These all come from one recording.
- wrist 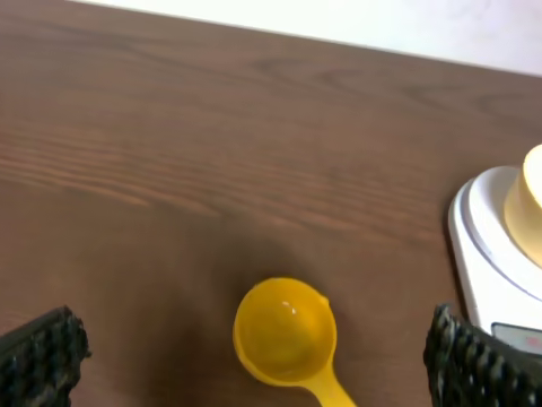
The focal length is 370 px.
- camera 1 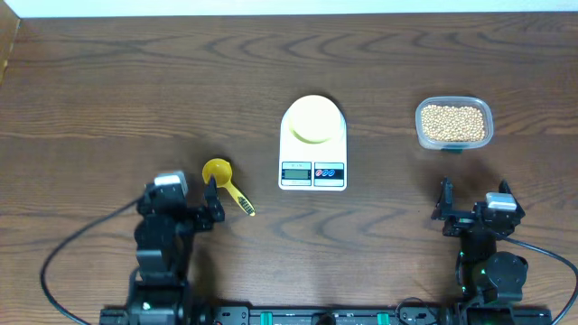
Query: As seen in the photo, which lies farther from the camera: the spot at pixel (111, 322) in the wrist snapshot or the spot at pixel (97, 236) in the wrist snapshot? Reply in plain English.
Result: The spot at pixel (97, 236) in the wrist snapshot sits farther back.
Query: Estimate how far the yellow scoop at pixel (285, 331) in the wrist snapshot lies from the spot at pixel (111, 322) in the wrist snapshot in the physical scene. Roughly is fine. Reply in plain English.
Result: The distance is about 117 millimetres.
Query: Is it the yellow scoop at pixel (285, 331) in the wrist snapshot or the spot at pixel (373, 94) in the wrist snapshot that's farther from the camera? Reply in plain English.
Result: I think the spot at pixel (373, 94) in the wrist snapshot.
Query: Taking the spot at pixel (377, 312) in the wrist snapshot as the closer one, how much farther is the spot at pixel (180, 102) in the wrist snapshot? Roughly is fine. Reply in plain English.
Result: 127 millimetres, approximately.
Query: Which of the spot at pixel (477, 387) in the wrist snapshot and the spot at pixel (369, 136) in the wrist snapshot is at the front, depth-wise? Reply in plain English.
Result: The spot at pixel (477, 387) in the wrist snapshot, it seems.
